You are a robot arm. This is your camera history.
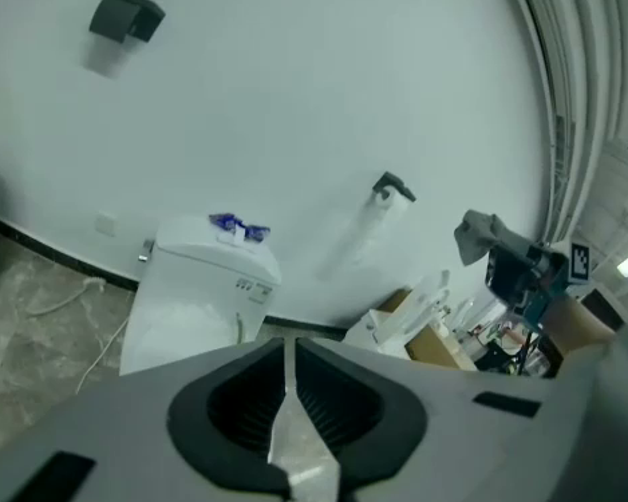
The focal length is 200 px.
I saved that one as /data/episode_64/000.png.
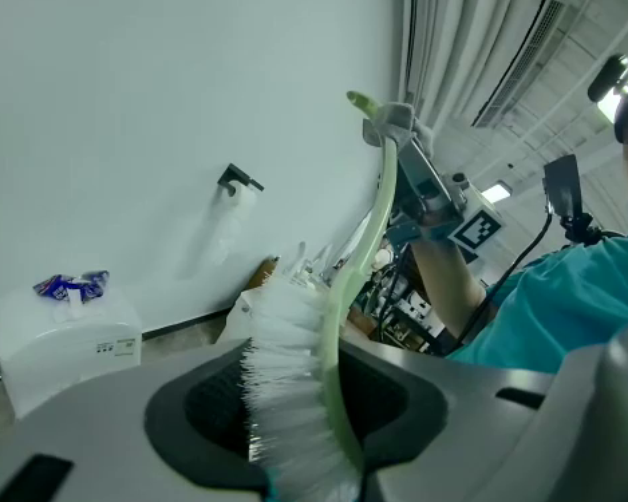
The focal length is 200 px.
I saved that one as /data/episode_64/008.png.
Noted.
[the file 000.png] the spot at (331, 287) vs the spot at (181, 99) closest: the spot at (181, 99)
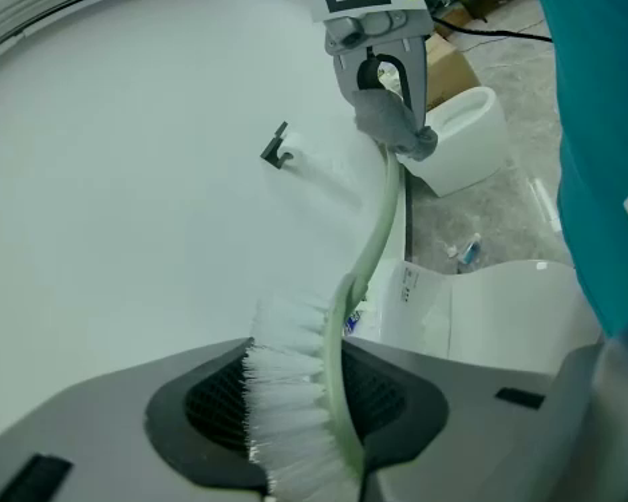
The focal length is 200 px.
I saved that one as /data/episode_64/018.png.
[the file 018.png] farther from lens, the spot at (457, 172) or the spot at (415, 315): the spot at (457, 172)
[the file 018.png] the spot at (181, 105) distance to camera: 23.1 in
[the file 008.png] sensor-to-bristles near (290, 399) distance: 3.5 in
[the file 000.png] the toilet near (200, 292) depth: 20.8 in
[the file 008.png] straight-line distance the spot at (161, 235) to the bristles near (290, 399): 31.9 in
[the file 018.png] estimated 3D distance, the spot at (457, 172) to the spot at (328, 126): 33.5 in
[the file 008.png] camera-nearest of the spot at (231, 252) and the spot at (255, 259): the spot at (231, 252)
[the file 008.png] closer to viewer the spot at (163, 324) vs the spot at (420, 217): the spot at (420, 217)
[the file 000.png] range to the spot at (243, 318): 24.4 in
